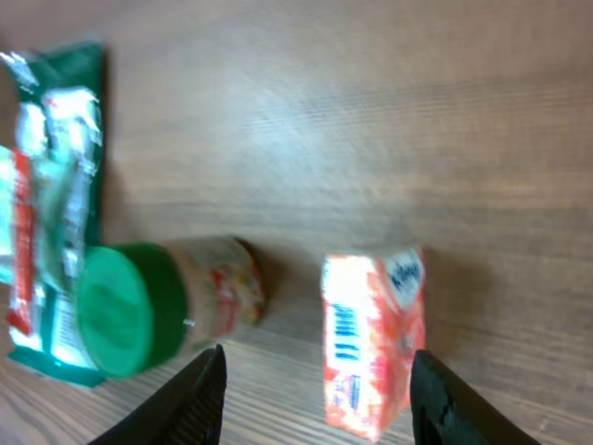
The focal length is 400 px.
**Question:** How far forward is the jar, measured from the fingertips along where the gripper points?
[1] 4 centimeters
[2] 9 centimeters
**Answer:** [2]

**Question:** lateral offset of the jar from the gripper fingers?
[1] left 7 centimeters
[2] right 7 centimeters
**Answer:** [1]

